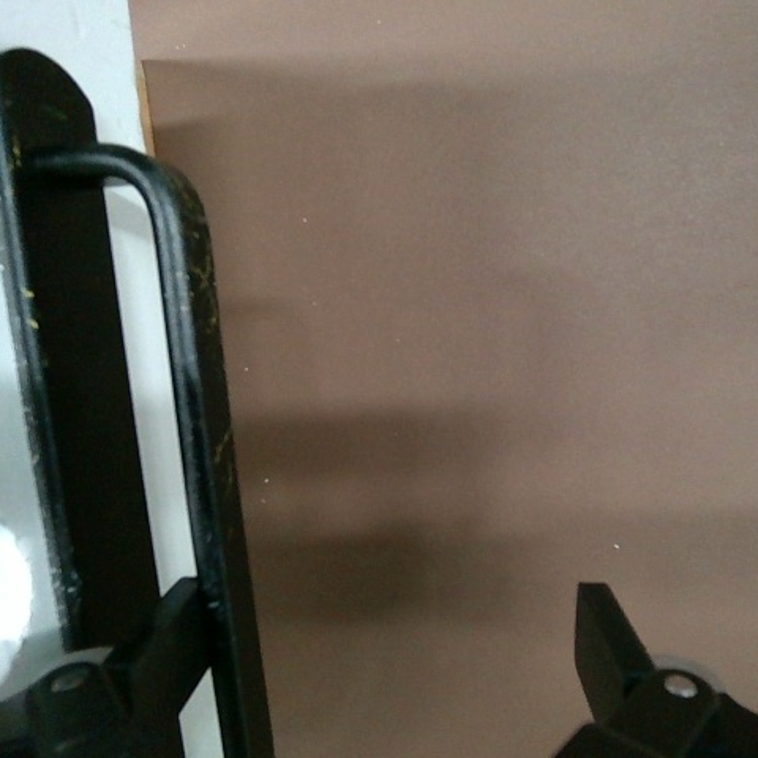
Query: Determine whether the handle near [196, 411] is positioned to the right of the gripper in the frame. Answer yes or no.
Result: no
